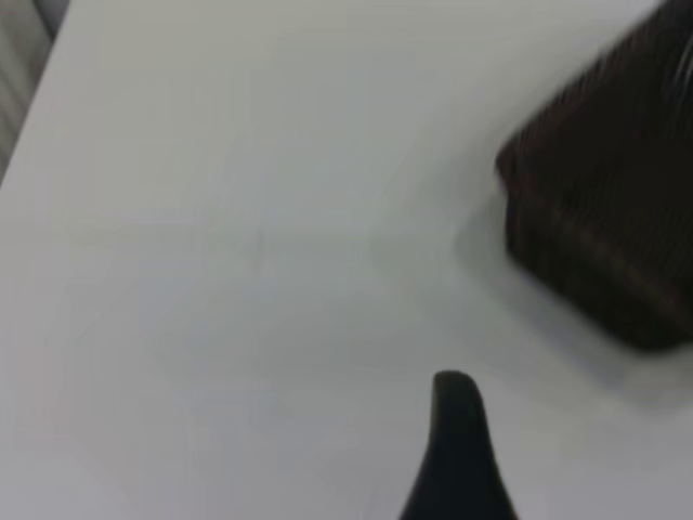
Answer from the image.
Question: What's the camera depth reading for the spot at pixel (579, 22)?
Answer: Roughly 64.2 centimetres.

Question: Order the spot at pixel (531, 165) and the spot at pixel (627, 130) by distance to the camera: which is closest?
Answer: The spot at pixel (531, 165).

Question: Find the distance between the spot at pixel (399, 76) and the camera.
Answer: Approximately 60.3 centimetres.

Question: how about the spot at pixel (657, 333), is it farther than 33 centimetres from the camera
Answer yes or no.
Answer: yes

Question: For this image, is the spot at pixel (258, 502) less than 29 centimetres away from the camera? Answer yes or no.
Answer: no

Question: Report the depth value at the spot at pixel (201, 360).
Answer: That's 46.1 centimetres.

